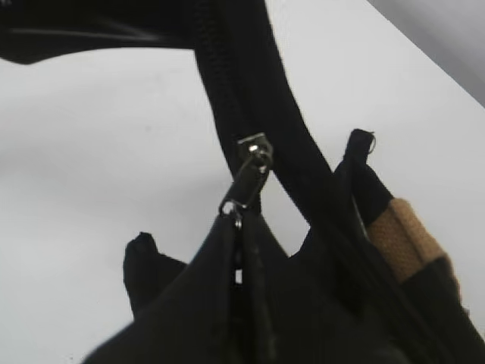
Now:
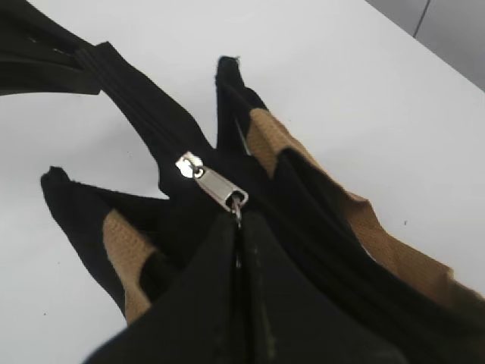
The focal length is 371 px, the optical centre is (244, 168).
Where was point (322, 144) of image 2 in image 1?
hidden
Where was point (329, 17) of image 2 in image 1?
[415, 88]
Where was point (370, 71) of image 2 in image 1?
[458, 153]
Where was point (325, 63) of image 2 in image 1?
[408, 135]
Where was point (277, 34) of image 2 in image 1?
[358, 97]
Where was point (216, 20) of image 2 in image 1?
[295, 73]
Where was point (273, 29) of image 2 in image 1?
[355, 91]
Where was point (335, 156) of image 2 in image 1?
hidden
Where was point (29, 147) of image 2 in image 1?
[88, 167]
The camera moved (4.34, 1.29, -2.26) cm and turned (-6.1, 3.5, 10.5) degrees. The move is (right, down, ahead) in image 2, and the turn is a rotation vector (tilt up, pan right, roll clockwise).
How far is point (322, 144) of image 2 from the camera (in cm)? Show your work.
In image 1: hidden, so can't triangulate
Depth by eye ≈ 35.4 cm
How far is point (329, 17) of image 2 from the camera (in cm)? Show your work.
In image 1: (415, 88)
Lens distortion: small
Without the rotation = (415, 88) rotated by (6.1, -3.5, -10.5) degrees = (372, 20)
Disparity in x = 372 - 329 = 43 px
Pixels from centre = 372 - 244 = 128 px
Depth = (focal length × move right - pixels from centre × move ahead) / disparity = (371 × 4.34 - 128 × (-2.26)) / 43 = (1610.14 - (-289.28)) / 43 = 1899.42 / 43 = 44.2 cm
